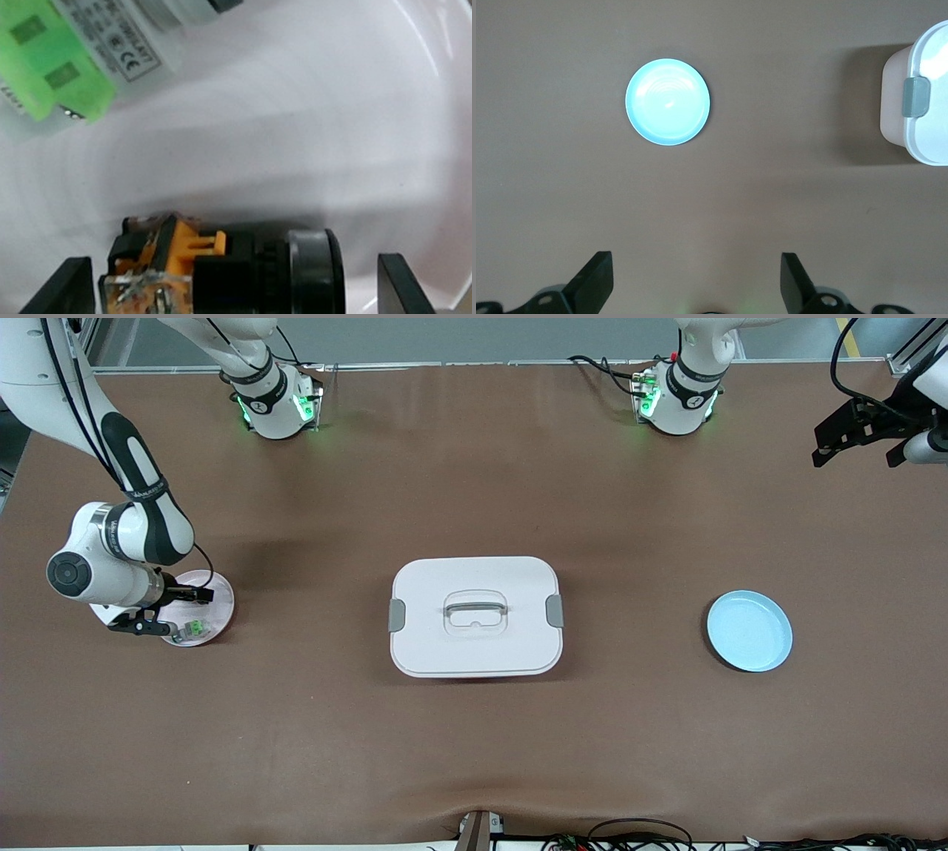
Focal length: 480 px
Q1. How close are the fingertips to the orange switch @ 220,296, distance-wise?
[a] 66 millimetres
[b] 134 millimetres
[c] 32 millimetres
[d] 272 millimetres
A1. [c]

